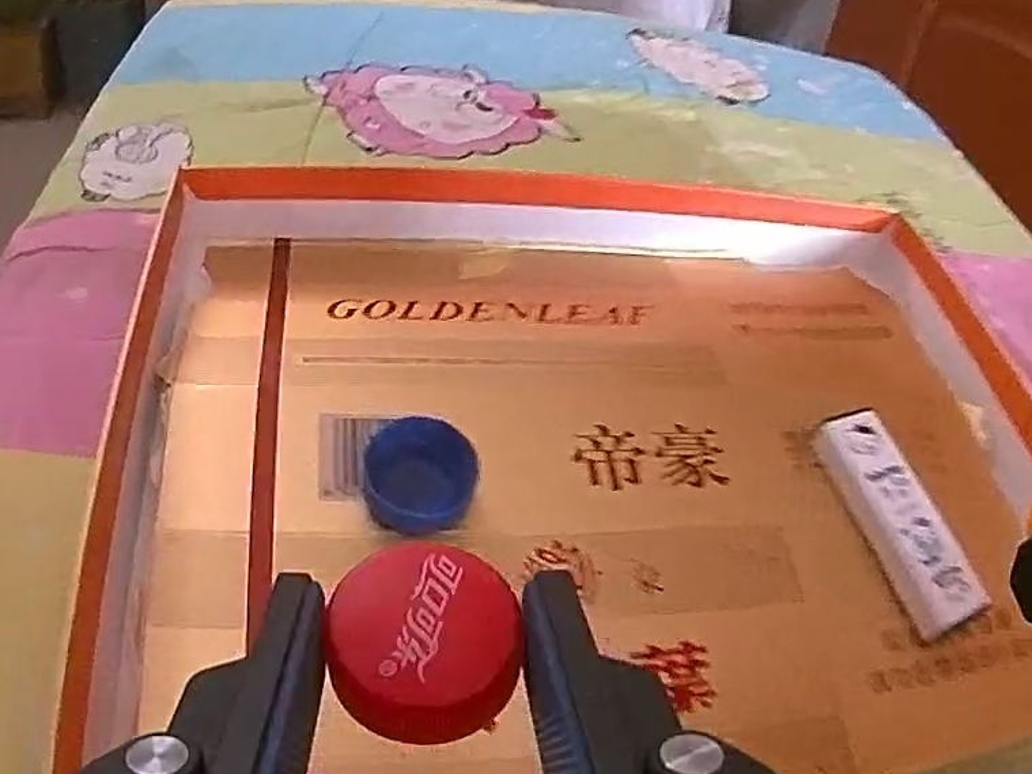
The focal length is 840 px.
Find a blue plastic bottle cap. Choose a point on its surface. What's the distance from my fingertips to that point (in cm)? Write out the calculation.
Where the fingertips would meet: pixel (426, 598), depth ≈ 13.1 cm
Blue plastic bottle cap: pixel (420, 472), depth ≈ 22.0 cm
Ahead = object depth - fingertip depth = 22.0 - 13.1 = 8.9 cm
Right of the fingertips ≈ -0.2 cm
Down from the fingertips ≈ -1.1 cm
Straight-line distance = √(ahead² + right² + down²) = √(8.9² + (-0.2)² + (-1.1)²) = 9.0 cm
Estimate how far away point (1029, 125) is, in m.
0.635
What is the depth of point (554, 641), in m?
0.103
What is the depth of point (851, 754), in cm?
18.2
